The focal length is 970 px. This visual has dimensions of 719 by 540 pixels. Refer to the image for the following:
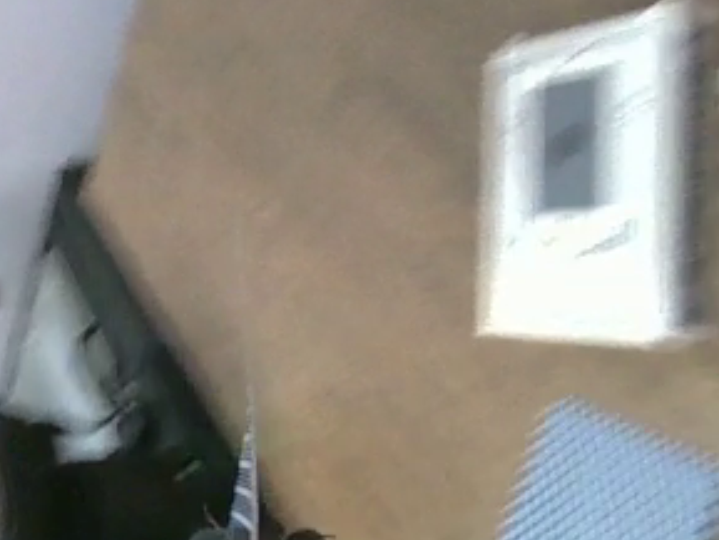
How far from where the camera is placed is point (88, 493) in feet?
1.429

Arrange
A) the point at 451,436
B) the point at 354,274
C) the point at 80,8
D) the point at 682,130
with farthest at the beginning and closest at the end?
the point at 80,8 > the point at 354,274 > the point at 451,436 > the point at 682,130

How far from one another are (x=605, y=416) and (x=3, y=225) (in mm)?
523

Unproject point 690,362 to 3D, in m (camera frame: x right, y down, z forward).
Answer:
(0.089, 0.025, 0.278)

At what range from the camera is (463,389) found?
34.7cm

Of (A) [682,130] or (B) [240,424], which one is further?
(B) [240,424]

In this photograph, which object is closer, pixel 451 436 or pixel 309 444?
pixel 451 436

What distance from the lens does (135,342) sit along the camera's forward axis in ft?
1.800

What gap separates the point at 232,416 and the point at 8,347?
0.359m

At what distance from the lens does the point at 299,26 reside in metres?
0.438

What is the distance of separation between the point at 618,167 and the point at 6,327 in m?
0.596

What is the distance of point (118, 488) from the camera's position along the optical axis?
1.458ft

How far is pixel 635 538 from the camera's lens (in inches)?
11.10

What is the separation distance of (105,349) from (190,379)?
102mm

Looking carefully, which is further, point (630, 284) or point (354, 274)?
point (354, 274)

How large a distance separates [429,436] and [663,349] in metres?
0.104

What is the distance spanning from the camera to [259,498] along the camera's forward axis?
45.1cm

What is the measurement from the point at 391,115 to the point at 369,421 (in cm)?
12.1

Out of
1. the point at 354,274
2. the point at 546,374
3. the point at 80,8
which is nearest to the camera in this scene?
the point at 546,374

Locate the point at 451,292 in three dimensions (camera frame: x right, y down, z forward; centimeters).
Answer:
(3.2, 0.8, 35.4)

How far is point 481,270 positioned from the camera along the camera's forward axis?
342 mm

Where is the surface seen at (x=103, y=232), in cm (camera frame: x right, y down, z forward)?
(-16.6, -2.4, 61.2)

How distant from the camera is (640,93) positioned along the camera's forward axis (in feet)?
0.888
